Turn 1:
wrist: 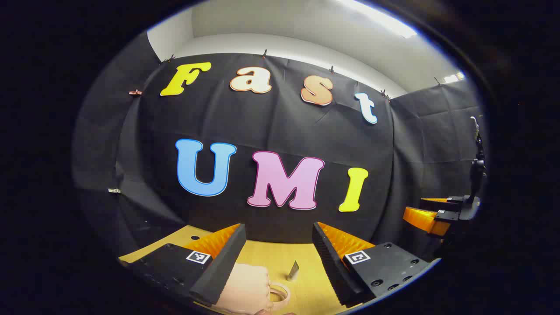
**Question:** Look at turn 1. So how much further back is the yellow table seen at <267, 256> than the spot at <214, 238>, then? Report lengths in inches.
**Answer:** About 18.5 inches.

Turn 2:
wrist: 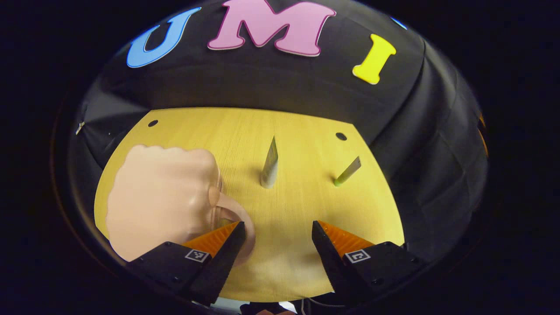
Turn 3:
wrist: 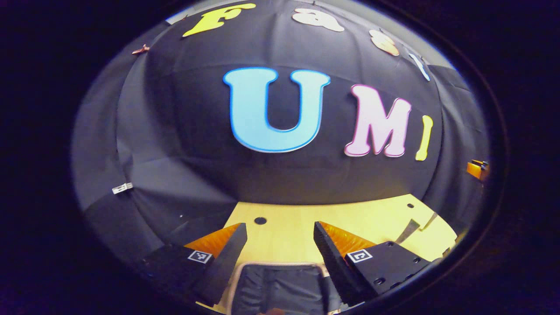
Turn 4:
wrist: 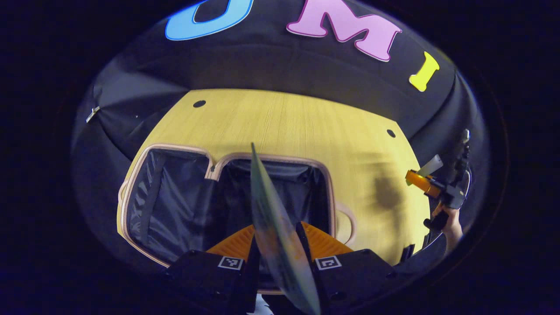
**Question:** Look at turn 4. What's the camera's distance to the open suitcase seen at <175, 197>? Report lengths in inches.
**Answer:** About 9.0 inches.

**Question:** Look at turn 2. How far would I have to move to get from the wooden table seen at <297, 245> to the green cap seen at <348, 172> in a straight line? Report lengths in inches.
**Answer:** About 9.5 inches.

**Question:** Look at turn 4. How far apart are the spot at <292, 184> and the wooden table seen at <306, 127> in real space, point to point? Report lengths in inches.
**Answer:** About 9.5 inches.

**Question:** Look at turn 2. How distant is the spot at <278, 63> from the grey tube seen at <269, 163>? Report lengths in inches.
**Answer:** About 15.4 inches.

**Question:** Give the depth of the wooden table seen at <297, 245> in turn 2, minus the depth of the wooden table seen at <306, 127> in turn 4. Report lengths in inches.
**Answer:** -7.7 inches.

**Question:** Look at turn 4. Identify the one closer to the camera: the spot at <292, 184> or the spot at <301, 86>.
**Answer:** The spot at <292, 184>.

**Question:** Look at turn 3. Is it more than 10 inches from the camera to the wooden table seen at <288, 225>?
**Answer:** Yes.

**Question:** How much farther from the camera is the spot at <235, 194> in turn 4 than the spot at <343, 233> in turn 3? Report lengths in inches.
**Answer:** 7.4 inches.

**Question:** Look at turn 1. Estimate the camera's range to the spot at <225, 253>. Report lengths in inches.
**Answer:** About 2.9 inches.

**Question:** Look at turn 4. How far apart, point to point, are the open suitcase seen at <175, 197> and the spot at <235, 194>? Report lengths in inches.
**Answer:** About 5.5 inches.

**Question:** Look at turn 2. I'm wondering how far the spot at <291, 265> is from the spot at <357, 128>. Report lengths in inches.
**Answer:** About 29.0 inches.

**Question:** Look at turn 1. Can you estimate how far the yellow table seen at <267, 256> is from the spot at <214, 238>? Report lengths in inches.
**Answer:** About 26.6 inches.

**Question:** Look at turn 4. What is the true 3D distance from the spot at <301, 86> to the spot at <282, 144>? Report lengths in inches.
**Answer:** About 11.9 inches.

